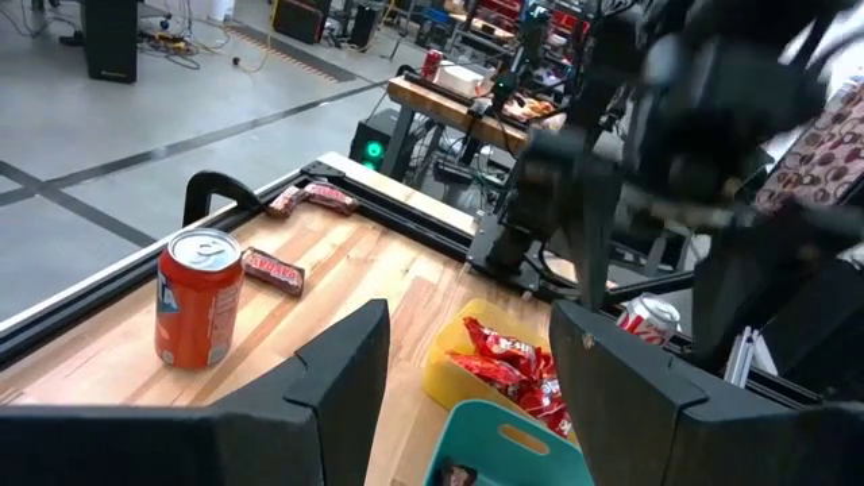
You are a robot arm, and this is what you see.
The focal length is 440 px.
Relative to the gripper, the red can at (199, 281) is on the left.
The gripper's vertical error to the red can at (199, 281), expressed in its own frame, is 8.9 centimetres down.
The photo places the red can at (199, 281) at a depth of 34.6 centimetres.
